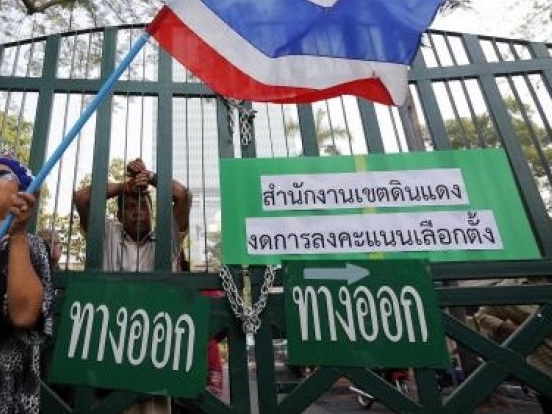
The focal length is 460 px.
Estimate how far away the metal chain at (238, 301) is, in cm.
232.4
